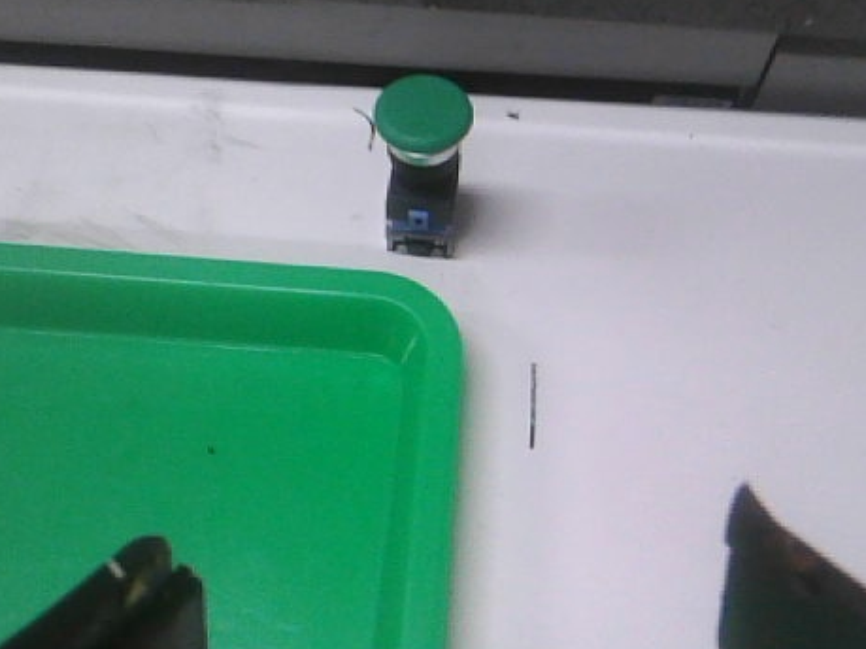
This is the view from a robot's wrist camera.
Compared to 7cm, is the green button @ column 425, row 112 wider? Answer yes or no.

no

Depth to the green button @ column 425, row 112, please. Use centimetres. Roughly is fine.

Roughly 35cm from the viewpoint.

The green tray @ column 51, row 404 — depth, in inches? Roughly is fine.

It's about 14in away.

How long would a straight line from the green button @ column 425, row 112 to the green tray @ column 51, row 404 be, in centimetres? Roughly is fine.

~18cm

